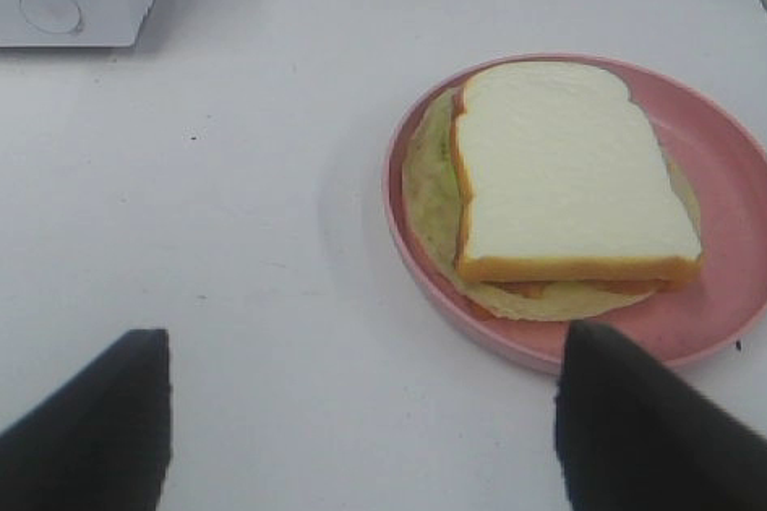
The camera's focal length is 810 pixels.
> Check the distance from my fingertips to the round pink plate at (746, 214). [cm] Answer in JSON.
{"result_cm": 37.5}
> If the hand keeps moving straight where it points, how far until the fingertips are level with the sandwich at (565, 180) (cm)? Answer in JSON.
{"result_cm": 26.8}
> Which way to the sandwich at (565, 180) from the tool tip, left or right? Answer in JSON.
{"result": "right"}
